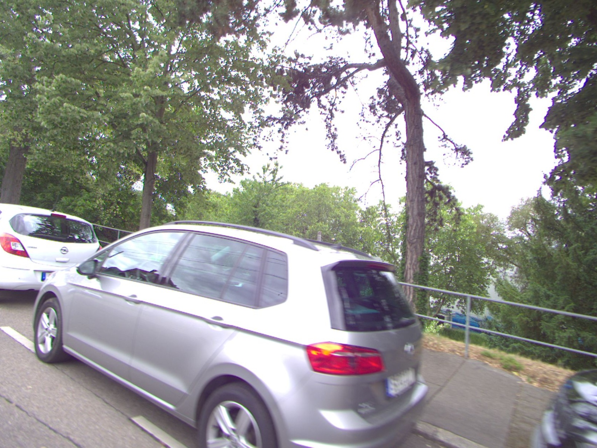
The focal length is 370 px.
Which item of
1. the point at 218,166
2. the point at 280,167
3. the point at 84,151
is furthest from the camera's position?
the point at 280,167

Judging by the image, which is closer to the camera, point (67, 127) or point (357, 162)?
point (67, 127)

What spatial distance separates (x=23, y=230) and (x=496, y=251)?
36958 millimetres

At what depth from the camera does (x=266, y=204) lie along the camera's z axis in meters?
23.9

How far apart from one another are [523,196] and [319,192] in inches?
993

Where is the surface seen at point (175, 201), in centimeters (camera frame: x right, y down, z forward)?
(-942, -164, 2837)

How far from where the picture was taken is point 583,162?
553 centimetres

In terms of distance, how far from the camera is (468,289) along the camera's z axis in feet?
127

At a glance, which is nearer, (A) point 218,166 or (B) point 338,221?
(A) point 218,166

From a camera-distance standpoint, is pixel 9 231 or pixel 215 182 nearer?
pixel 9 231

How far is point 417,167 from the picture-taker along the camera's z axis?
391 inches

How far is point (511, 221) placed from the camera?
33977mm

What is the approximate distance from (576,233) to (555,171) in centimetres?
557

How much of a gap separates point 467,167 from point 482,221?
93.8 ft

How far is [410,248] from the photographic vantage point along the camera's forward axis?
970 cm

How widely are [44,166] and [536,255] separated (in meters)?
16.9

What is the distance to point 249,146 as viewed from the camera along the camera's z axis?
1574cm

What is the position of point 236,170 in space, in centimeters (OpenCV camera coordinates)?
(-248, -205, 1486)

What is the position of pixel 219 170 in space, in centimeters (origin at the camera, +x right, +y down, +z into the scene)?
(-313, -204, 1478)

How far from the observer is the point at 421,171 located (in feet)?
32.6

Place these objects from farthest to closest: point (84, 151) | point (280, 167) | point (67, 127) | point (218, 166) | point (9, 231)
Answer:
point (280, 167) → point (218, 166) → point (84, 151) → point (67, 127) → point (9, 231)

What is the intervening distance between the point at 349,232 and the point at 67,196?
3518cm

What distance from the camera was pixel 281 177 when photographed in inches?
965
